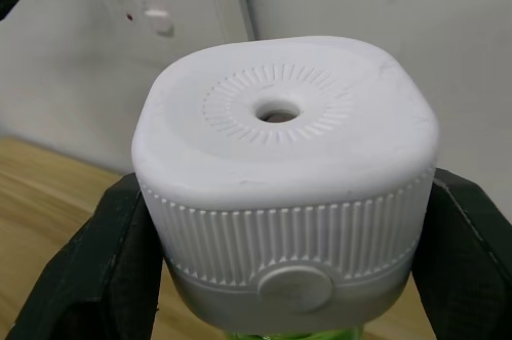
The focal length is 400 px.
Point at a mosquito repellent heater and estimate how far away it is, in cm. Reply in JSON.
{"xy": [282, 195], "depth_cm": 6.0}
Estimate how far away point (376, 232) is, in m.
0.065
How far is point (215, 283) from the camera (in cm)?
7.1
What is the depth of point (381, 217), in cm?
6.3
